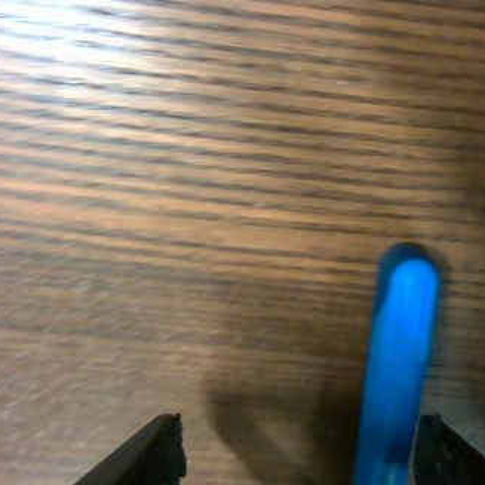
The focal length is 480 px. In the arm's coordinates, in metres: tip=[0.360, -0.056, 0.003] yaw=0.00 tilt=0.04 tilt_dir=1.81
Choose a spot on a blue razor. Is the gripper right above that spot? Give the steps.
Blue razor: pixel (402, 356)
Spot straight below the gripper: (299, 389)
Gap right in the image ≈ 0.020 m
Gap up in the image ≈ 0.016 m
Image right, in the arm's axes = (cos(yaw), sin(yaw)) = (cos(0.00), sin(0.00)) = (1.000, 0.000)
Image up, in the arm's axes = (-sin(yaw), cos(yaw)) = (0.000, 1.000)
Move = gap right · image right + gap up · image up = 0.020 · (1.000, 0.000) + 0.016 · (0.000, 1.000) = (0.020, 0.016) m
Goal = tip + move = (0.360, -0.056) + (0.020, 0.016) = (0.380, -0.040) m
Length of the move = √(0.020² + 0.016²) = 0.026 m
Lined up (within 0.02 m)? 0.026 ≥ 0.02, so no
